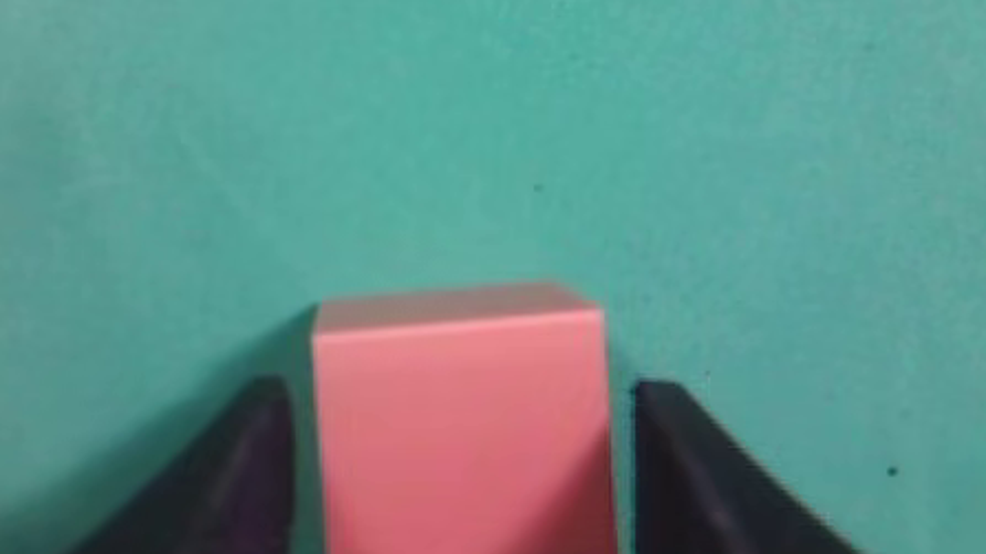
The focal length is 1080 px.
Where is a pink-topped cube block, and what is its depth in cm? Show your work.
Location: (464, 449)
Edge pixels: (321, 461), (610, 442)
Span in the image = √((610 − 321)² + (461 − 442)²) = 290 px
Real span ≈ 3.1 cm
Distance = focal length × real span ÷ span in the image = 1080 × 3.1 ÷ 290 = 11.5 cm
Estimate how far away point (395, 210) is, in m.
0.151
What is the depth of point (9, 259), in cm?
14.5
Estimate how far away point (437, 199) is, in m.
0.152
